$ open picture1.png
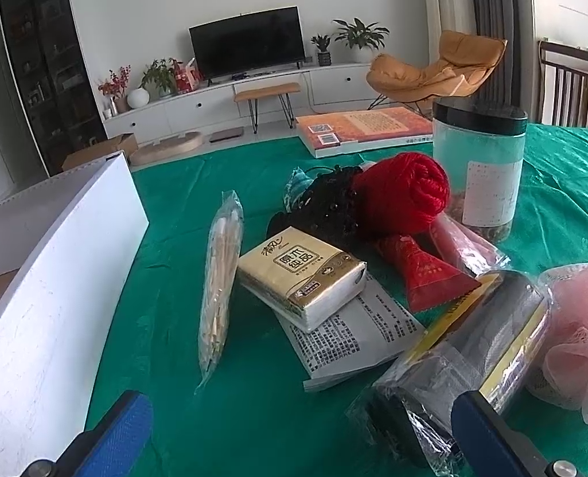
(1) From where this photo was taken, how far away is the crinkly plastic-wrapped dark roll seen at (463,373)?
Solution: 12.4 cm.
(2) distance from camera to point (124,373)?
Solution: 22.4 cm.
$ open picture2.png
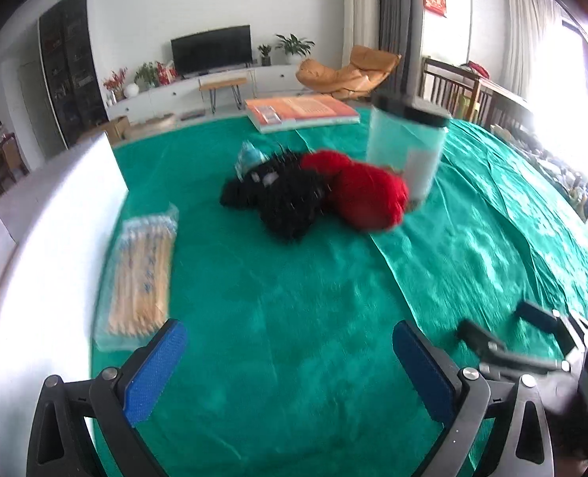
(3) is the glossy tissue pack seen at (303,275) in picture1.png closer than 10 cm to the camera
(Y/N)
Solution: N.
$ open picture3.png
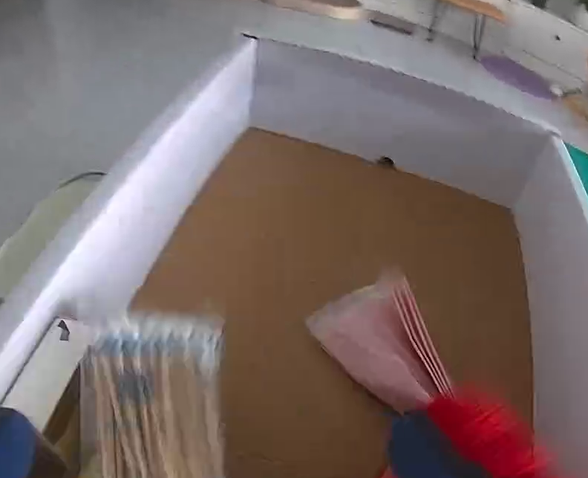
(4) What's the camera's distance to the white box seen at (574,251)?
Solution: 28.0 cm.
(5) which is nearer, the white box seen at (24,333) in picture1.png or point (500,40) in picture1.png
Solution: The white box seen at (24,333) in picture1.png.
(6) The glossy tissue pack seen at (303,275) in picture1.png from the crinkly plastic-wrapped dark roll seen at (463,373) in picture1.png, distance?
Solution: 11.5 cm.
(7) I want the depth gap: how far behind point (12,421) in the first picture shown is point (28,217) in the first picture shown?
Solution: 24.1 cm.
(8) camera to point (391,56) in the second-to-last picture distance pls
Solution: 156.4 cm.
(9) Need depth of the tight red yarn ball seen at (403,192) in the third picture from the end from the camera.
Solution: 23.4 cm.
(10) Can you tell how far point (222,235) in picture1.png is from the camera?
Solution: 24.6 cm.
